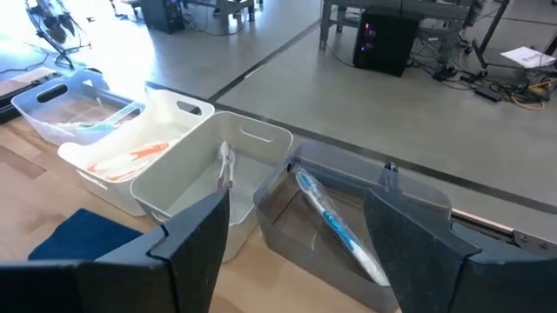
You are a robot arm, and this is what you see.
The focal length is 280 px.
Straight-line distance, the surface at (x=130, y=185) to the blue toothbrush at (x=335, y=216): 0.26 metres.
The camera sees the surface at (x=359, y=32) at a depth of 2.50 metres.
The direct distance between the surface at (x=461, y=16) and the surface at (x=199, y=163) works out to 2.78 metres.
Depth comparison of the surface at (x=413, y=127) and the blue toothbrush at (x=335, y=216): the farther is the surface at (x=413, y=127).
The distance from the camera to the surface at (x=461, y=16) is 2.34 metres.
The range from the camera to the surface at (x=291, y=21) is 3.55 metres.
The actual distance between the surface at (x=413, y=127) and the surface at (x=359, y=32) is close to 1.05 metres.
